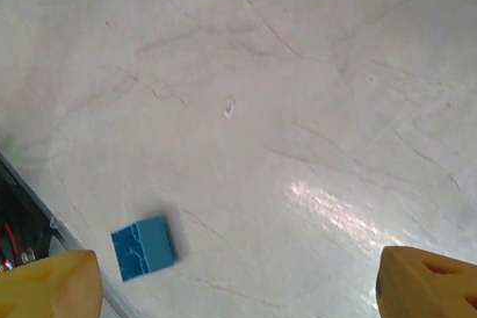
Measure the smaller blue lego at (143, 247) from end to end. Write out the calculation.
Physical size ≈ 3.0 cm
Edge pixels: (136, 223), (150, 272)
Size in pixels = √((150 − 136)² + (272 − 223)²) = 51 px
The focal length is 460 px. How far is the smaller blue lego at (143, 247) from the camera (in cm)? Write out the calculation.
Depth = focal length × physical size ÷ size in pixels = 460 × 3.0 ÷ 51 = 27.1 cm
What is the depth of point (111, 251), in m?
0.337
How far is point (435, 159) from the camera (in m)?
0.180
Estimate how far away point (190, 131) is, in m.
0.277
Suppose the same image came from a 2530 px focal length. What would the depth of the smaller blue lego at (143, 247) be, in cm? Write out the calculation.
Depth = focal length × physical size ÷ size in pixels = 2530 × 3.0 ÷ 51 = 148.8 cm
